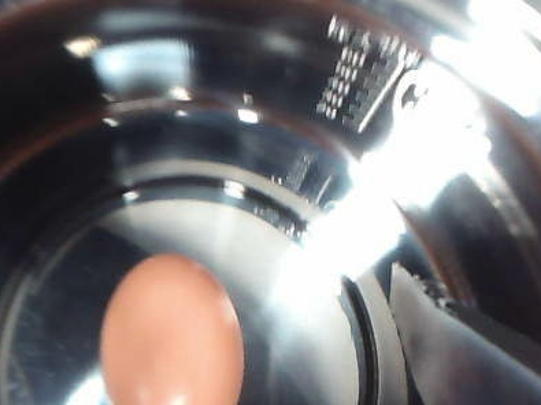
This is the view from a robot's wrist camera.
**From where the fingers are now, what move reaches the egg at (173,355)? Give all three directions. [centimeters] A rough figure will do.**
left 0 cm / down 3 cm / forward 2 cm

